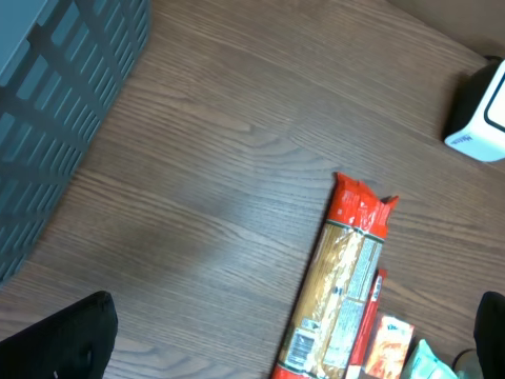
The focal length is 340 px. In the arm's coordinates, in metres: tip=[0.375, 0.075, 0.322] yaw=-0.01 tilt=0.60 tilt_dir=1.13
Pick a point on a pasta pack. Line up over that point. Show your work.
Pasta pack: at (347, 290)
Where the gripper would land: (214, 237)
Gap right in the image ~ 0.158 m
Gap up in the image ~ -0.061 m
Image right, in the arm's axes = (cos(yaw), sin(yaw)) = (cos(-0.01), sin(-0.01)) = (1.000, -0.010)
Image up, in the arm's axes = (-sin(yaw), cos(yaw)) = (0.010, 1.000)
Move = gap right * image right + gap up * image up = 0.158 * (1.000, -0.010) + (-0.061) * (0.010, 1.000) = (0.157, -0.063) m
New position = tip + move = (0.375, 0.075) + (0.157, -0.063) = (0.532, 0.012) m
Length of the move = sqrt(0.157**2 + (-0.063)**2) = 0.169 m
Lined up already (within 0.02 m)? 0.169 >= 0.02, so no
